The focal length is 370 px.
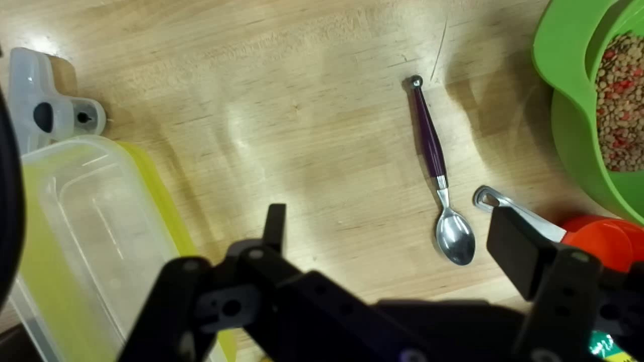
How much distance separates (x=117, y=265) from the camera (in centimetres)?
32.0

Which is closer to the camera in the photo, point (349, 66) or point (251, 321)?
point (251, 321)

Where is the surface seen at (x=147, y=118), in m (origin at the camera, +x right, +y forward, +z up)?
(-0.145, 0.305, 0.052)

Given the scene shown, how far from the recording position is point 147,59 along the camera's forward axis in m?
0.30

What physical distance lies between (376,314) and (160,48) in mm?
292

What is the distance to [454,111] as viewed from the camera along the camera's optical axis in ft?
1.03

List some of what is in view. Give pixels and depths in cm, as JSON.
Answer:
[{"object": "spoon", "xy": [430, 141], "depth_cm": 30.7}, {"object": "green bowl", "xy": [576, 125], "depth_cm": 24.9}, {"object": "red measuring cup", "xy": [601, 243], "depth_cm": 32.9}, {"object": "yellow container", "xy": [106, 201], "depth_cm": 31.2}, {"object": "white clip", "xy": [55, 108], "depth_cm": 26.2}]

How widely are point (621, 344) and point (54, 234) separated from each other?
0.37 m

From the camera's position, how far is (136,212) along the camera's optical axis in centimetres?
31.5

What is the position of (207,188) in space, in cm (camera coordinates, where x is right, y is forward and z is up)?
(-9.9, 31.7, -0.7)

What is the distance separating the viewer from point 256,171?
0.32m

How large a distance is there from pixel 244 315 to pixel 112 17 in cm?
28.4

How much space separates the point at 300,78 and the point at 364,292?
199mm

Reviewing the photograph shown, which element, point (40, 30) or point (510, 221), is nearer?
point (510, 221)

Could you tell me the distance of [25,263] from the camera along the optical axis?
27.0 centimetres

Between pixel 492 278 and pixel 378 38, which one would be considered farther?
pixel 492 278

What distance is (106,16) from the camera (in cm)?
29.2

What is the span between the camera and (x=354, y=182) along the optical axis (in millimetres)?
322
